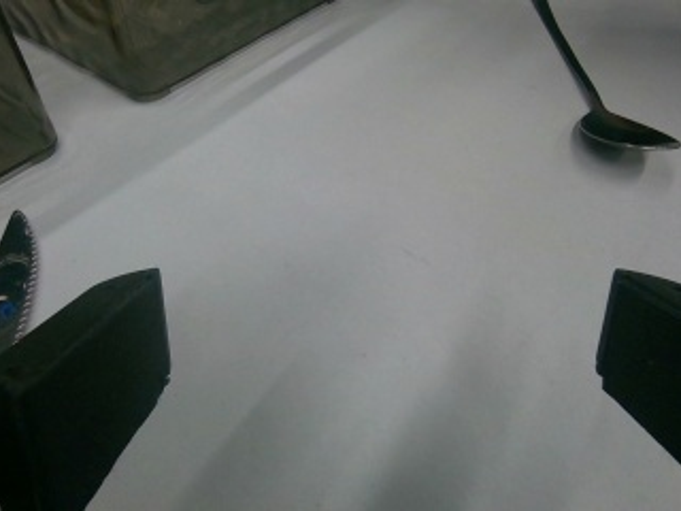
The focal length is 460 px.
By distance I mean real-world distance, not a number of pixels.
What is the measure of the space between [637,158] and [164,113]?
0.210 meters

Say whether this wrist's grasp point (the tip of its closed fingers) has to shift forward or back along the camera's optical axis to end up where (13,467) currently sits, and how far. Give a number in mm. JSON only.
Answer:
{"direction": "back", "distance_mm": 58}

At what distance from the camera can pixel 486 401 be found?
132 mm

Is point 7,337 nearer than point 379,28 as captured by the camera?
Yes

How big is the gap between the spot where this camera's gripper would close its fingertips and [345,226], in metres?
0.056

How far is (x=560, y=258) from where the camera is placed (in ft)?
0.551

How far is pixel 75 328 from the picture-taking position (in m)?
0.067

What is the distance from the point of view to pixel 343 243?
162 mm

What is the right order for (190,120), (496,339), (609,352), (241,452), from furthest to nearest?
(190,120)
(496,339)
(241,452)
(609,352)

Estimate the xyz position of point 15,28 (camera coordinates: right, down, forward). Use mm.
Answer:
(-154, -108, 218)

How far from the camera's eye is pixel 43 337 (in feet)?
0.215

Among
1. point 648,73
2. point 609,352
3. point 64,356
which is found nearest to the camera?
point 64,356

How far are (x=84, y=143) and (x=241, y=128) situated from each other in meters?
0.061

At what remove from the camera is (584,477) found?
12.2cm

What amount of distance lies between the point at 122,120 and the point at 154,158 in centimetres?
2.8

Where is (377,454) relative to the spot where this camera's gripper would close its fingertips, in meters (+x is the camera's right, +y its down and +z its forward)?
(0.000, 0.044, 0.007)

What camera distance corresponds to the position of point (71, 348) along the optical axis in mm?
63

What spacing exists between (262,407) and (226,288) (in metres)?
0.040

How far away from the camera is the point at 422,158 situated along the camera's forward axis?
0.193 meters

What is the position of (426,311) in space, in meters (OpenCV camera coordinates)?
(0.028, 0.018, 0.148)

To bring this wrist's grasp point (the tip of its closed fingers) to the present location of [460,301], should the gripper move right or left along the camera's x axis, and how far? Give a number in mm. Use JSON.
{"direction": "right", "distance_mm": 30}

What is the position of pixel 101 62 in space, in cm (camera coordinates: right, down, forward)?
(-10.1, -8.1, 19.3)

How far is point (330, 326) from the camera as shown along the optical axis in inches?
5.58

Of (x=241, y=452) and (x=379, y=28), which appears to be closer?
(x=241, y=452)

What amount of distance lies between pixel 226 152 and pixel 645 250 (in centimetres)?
16.6

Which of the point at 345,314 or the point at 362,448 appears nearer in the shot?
the point at 362,448

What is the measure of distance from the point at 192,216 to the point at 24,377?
0.111 meters
